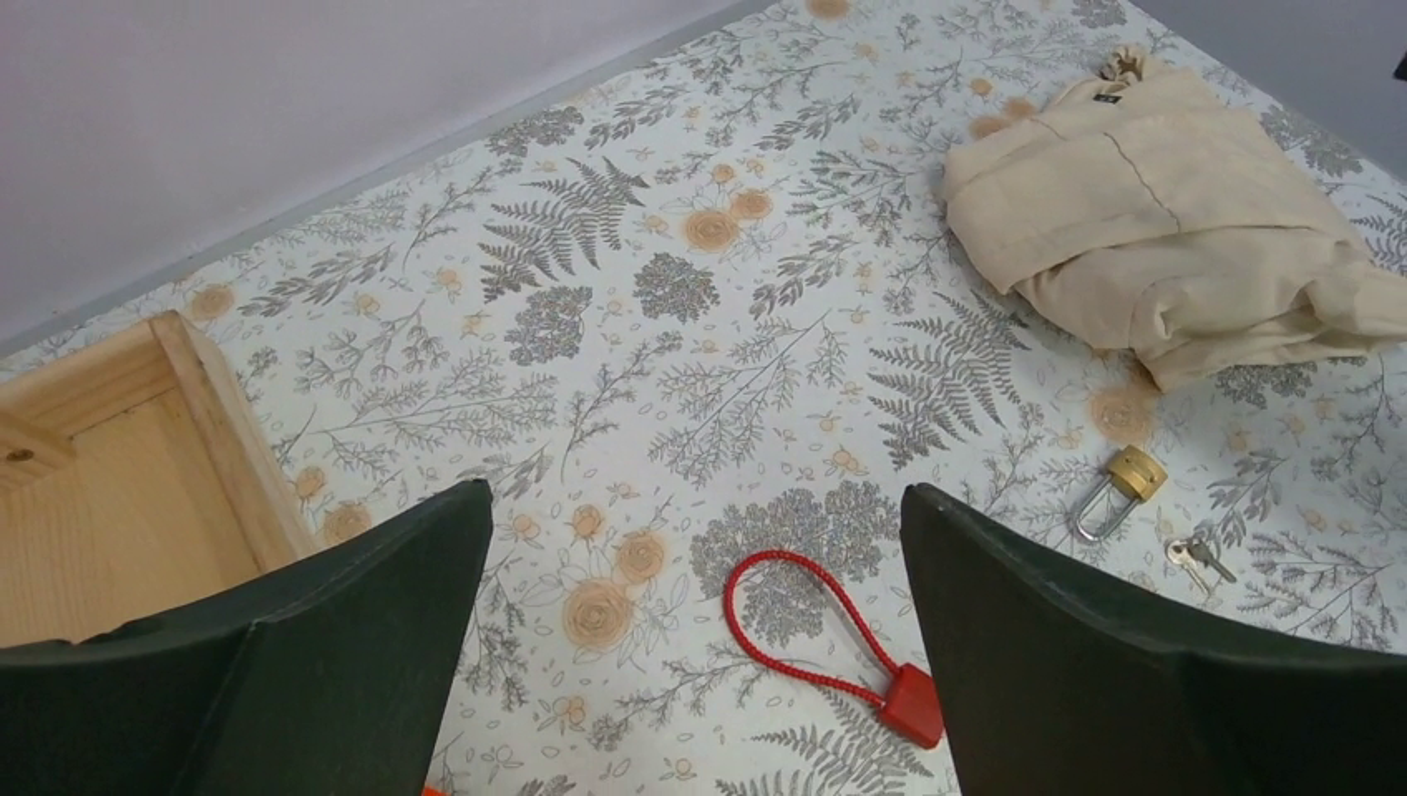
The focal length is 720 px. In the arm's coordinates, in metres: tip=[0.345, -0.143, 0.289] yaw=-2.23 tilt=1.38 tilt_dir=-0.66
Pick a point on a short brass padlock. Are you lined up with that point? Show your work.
Short brass padlock: at (1135, 476)
Going straight down, the gripper lands at: (686, 686)
Offset right in the image ~ 0.279 m
Offset up in the image ~ 0.123 m
Image right, in the arm's axes = (cos(yaw), sin(yaw)) = (cos(-2.23), sin(-2.23)) = (-0.612, -0.790)
Image up, in the arm's axes = (-sin(yaw), cos(yaw)) = (0.790, -0.612)
Move = offset right * image right + offset up * image up = 0.279 * (-0.612, -0.790) + 0.123 * (0.790, -0.612) = (-0.074, -0.296) m
Target = tip + move = (0.345, -0.143) + (-0.074, -0.296) = (0.271, -0.439) m
Length of the move = sqrt((-0.074)**2 + (-0.296)**2) = 0.305 m
Lined up (within 0.02 m)? 0.305 >= 0.02, so no
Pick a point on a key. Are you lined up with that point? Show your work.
Key: at (1180, 551)
Going straight down, the gripper lands at: (686, 686)
Offset right in the image ~ 0.303 m
Offset up in the image ~ 0.079 m
Image right, in the arm's axes = (cos(yaw), sin(yaw)) = (cos(-2.23), sin(-2.23)) = (-0.612, -0.790)
Image up, in the arm's axes = (-sin(yaw), cos(yaw)) = (0.790, -0.612)
Move = offset right * image right + offset up * image up = 0.303 * (-0.612, -0.790) + 0.079 * (0.790, -0.612) = (-0.123, -0.288) m
Target = tip + move = (0.345, -0.143) + (-0.123, -0.288) = (0.222, -0.431) m
Length of the move = sqrt((-0.123)**2 + (-0.288)**2) = 0.313 m
Lined up (within 0.02 m)? 0.313 >= 0.02, so no
